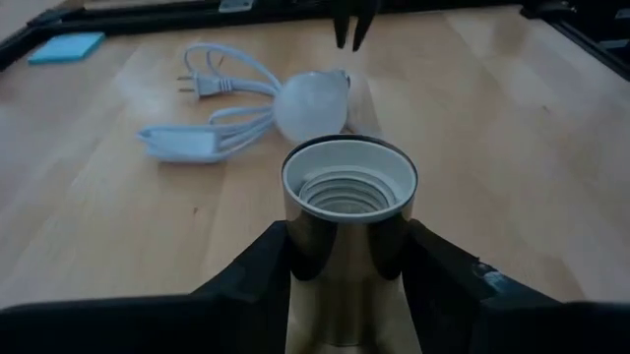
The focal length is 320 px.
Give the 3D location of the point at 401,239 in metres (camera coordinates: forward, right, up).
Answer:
(0.089, 0.023, -0.017)

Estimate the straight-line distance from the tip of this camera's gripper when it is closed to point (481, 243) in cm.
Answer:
12.5

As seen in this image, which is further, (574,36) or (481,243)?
(574,36)

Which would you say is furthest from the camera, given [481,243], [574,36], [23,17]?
[23,17]

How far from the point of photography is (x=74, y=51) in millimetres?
424

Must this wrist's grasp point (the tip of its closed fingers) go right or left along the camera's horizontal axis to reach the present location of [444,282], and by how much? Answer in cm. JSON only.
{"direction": "right", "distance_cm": 1.8}

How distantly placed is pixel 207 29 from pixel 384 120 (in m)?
0.324

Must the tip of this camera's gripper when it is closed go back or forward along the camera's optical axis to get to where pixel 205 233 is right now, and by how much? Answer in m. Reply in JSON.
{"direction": "forward", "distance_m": 0.101}

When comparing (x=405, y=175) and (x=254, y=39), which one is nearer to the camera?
(x=405, y=175)

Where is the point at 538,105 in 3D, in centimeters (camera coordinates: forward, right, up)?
(28.7, 20.1, 6.7)

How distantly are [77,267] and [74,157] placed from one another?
4.86 inches

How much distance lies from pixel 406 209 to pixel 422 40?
37.3 cm

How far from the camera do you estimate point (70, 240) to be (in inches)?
8.42

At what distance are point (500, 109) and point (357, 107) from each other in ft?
0.421

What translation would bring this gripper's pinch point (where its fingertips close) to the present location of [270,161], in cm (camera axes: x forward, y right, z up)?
(14.6, -4.8, 3.4)

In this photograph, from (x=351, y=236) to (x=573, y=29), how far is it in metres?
0.476

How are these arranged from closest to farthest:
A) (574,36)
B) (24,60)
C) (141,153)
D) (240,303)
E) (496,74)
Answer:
1. (240,303)
2. (141,153)
3. (496,74)
4. (574,36)
5. (24,60)

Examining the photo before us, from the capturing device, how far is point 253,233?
8.23 inches

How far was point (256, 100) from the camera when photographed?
0.321 meters

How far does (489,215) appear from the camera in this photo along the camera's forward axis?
0.682 ft

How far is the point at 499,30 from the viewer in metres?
0.400

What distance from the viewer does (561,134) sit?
259 millimetres

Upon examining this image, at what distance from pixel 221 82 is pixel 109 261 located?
202 mm

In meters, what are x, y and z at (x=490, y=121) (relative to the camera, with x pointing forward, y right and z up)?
(0.276, 0.151, 0.051)

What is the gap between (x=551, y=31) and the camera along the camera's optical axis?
38.8 cm

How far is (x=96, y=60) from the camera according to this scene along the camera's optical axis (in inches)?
16.27

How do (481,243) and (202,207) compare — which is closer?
(481,243)
